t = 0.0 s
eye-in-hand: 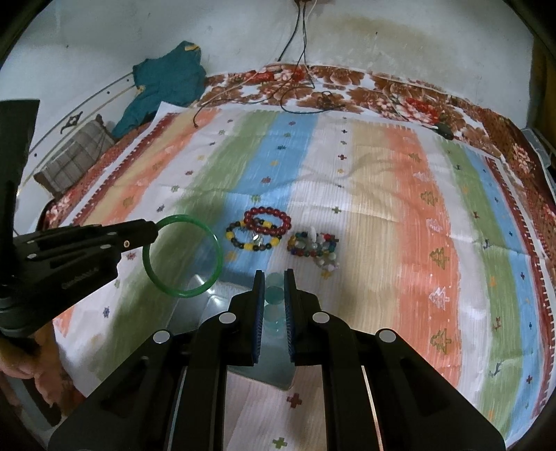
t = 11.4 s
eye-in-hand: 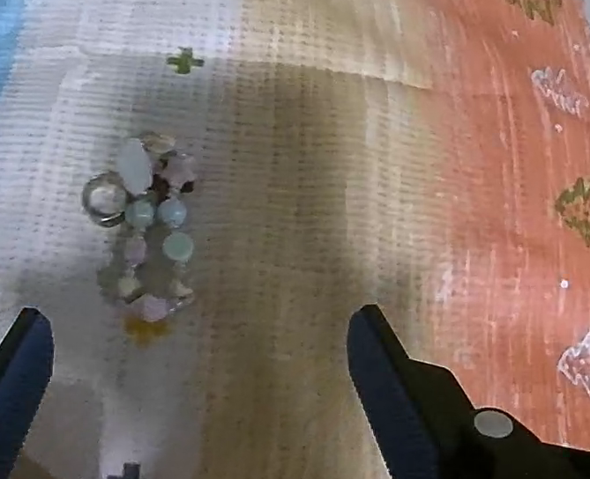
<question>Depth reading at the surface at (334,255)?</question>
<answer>Around 8.0 inches</answer>
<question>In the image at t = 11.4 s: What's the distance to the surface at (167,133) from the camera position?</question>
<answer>Around 8.4 inches</answer>
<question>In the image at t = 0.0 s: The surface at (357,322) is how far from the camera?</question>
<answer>Around 9.3 inches</answer>
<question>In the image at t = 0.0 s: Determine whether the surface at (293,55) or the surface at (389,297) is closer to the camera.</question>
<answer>The surface at (389,297)</answer>
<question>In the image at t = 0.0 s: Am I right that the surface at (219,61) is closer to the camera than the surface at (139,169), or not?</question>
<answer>No</answer>
